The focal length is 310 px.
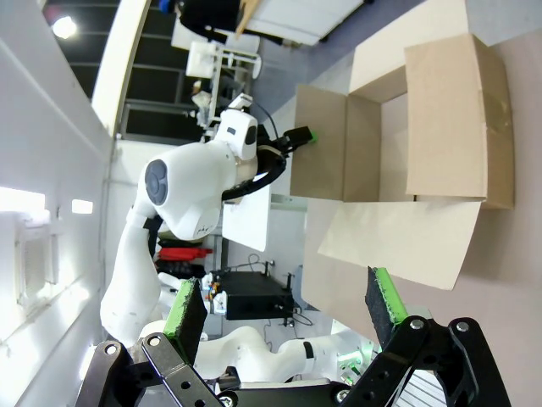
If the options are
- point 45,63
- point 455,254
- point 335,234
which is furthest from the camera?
point 45,63

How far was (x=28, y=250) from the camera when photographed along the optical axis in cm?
215.3

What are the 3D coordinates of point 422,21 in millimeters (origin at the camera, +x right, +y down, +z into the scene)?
(268, -337, 431)

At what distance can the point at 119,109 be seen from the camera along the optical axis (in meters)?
4.53

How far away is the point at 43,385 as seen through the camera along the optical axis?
6.926 ft

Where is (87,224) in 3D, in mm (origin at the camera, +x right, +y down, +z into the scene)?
(-2649, 192, 3891)

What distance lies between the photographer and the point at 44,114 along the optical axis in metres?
2.21

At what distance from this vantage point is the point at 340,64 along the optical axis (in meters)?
2.42

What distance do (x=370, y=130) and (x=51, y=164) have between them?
3.12 meters

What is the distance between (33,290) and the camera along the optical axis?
2.21 meters

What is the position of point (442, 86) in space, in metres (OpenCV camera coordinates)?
(0.244, -0.178, 0.369)

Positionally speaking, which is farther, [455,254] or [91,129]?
[91,129]

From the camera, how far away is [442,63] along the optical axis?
1.200ft

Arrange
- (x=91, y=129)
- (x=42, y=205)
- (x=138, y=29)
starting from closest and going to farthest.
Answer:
(x=42, y=205) < (x=91, y=129) < (x=138, y=29)

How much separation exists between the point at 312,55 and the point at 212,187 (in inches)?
116.48

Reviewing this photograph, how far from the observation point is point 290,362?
785mm

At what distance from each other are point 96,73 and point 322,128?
16.618ft

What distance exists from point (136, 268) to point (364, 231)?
418mm

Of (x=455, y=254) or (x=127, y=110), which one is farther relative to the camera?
(x=127, y=110)

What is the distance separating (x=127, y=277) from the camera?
0.51 m

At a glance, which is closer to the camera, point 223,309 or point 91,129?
point 223,309

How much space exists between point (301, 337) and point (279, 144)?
2.54 metres

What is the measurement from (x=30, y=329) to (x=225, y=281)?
6.653ft
